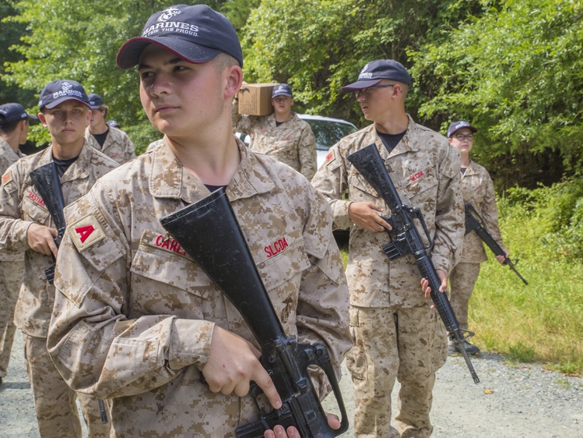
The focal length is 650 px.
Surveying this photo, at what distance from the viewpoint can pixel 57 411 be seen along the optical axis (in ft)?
11.8

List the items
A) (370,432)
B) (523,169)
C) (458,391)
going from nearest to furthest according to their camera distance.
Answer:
(370,432), (458,391), (523,169)

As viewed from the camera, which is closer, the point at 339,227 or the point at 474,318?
the point at 339,227

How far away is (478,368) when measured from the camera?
587cm

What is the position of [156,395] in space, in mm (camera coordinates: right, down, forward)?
(-375, 491, 1809)

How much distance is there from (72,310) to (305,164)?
251 inches

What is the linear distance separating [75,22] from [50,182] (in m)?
18.9

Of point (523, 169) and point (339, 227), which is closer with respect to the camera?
point (339, 227)

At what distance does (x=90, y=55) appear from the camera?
63.7ft

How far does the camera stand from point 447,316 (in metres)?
3.90

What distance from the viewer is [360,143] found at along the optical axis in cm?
424

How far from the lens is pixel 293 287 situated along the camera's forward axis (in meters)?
1.99

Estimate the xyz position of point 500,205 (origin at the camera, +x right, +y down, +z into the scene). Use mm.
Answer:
(3698, -241, 11458)

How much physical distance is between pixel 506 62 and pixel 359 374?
7.08 meters

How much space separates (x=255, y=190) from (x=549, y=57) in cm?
861

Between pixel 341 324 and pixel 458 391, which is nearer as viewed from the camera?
pixel 341 324

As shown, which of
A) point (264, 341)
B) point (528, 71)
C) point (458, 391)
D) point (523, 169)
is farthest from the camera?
point (523, 169)

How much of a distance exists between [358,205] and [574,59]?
21.8 feet

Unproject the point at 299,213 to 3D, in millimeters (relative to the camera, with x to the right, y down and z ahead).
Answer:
(25, -16, 2072)

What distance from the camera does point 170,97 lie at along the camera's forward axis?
182 cm

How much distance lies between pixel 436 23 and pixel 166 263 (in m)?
13.0

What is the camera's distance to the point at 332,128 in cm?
1164

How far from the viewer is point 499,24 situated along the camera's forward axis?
9904 mm
